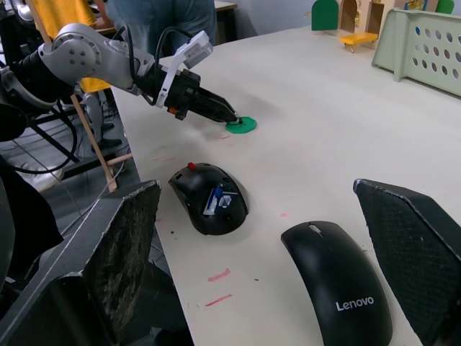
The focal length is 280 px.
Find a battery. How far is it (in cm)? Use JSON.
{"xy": [214, 200], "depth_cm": 28.7}
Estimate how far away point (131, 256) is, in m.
0.075
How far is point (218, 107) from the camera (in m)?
0.418
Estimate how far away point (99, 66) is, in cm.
35.9
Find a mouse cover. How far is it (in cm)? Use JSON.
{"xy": [338, 284], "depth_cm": 19.9}
